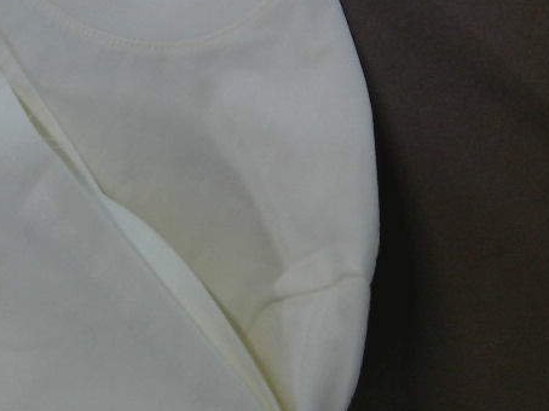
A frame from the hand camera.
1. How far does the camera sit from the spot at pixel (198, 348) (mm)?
It's about 211 millimetres away.
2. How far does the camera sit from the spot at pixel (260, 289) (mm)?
It's about 211 millimetres away.
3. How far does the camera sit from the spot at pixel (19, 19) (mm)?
It's about 239 millimetres away.
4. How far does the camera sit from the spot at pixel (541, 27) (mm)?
It's about 188 millimetres away.
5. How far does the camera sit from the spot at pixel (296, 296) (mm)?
It's about 192 millimetres away.
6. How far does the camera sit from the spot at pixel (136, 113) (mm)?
It's about 227 millimetres away.
